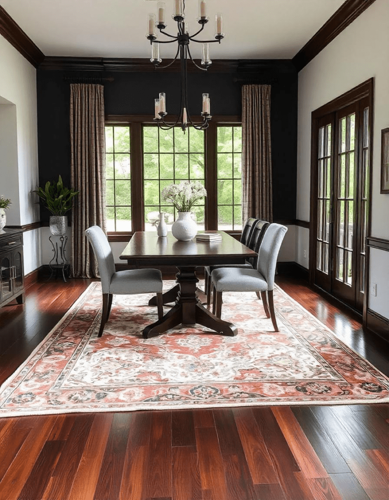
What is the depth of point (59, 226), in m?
6.801
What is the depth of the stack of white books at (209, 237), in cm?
478.1
